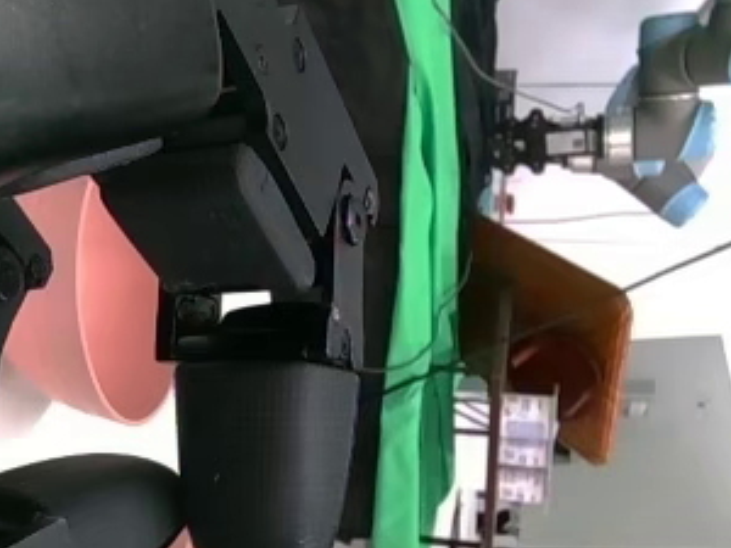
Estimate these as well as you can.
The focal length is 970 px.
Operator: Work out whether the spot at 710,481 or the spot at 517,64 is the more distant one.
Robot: spot at 517,64
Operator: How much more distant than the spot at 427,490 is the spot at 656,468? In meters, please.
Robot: 0.39
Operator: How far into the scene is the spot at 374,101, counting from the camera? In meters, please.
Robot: 0.93
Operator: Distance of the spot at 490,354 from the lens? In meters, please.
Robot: 1.21
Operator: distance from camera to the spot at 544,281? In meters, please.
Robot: 1.29
